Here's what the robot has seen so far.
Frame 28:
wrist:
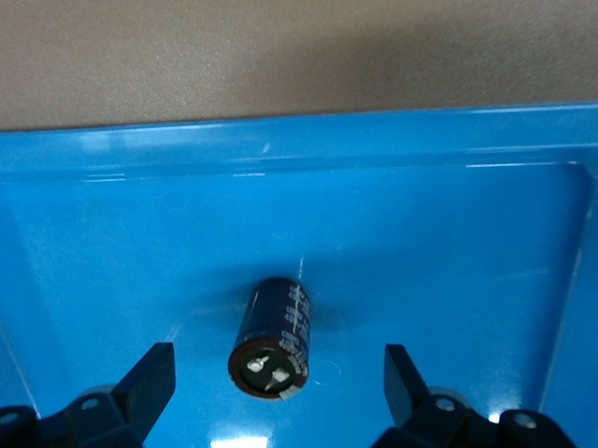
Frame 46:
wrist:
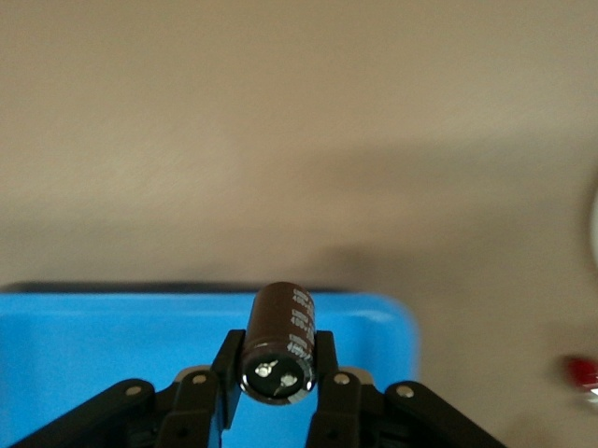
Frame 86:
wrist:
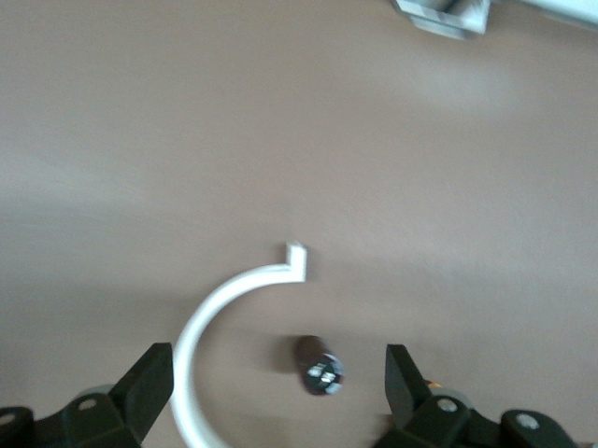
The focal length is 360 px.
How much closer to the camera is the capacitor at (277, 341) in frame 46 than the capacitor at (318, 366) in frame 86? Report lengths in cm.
11.0 cm.
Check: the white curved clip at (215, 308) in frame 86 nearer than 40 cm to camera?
Yes.
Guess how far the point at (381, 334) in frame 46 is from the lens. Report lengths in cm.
25.8 cm.
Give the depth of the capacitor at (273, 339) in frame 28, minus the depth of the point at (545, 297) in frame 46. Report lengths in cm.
-15.1 cm.
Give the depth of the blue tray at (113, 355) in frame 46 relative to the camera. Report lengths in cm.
27.2 cm.
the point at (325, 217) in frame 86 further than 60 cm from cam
No.
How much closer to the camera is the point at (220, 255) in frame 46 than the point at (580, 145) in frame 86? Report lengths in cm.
5.7 cm.
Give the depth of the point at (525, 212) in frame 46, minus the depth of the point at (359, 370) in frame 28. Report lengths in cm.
7.9 cm.
